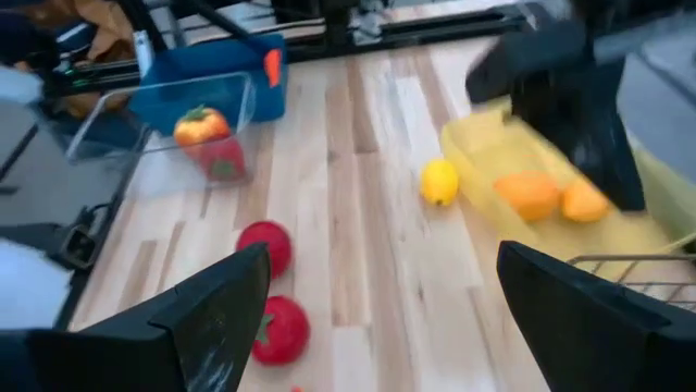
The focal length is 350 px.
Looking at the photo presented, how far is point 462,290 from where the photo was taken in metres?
0.397

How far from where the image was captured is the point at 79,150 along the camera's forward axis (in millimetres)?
476

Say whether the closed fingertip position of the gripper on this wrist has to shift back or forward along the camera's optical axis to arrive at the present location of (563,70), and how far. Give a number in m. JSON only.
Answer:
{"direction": "forward", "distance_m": 0.042}

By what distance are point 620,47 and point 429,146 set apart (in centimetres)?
38.6

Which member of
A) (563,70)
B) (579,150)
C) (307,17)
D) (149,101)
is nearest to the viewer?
(563,70)

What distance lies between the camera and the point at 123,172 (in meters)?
0.503

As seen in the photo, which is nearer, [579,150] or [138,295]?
[579,150]

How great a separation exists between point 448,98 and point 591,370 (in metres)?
0.595

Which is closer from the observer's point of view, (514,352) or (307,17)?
(514,352)

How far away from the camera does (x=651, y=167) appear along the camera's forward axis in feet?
1.328

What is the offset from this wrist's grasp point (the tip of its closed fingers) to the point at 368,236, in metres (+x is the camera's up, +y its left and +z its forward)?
(-0.030, -0.008, 0.346)

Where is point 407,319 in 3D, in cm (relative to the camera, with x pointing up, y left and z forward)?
(-13.1, -5.8, 38.3)

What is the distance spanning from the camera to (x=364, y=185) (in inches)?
20.03

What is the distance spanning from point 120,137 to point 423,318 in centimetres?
53.3

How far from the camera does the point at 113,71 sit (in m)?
0.746

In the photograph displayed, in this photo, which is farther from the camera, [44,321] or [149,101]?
[149,101]

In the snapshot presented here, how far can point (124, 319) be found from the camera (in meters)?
0.061

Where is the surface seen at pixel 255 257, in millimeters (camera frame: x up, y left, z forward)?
(-15, 26, 92)

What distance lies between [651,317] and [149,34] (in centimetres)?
82.3

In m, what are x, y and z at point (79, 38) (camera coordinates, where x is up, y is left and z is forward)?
(0.542, 0.926, 1.179)

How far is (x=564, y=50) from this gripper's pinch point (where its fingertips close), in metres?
0.118

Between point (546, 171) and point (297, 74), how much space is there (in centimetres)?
49.5

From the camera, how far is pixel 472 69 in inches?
7.07

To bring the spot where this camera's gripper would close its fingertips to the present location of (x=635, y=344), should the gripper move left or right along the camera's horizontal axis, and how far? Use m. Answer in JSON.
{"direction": "right", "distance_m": 0.038}

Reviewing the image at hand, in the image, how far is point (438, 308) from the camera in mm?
387

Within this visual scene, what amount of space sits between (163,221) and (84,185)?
0.177 metres

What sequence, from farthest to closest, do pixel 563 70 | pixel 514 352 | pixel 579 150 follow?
pixel 514 352 → pixel 579 150 → pixel 563 70
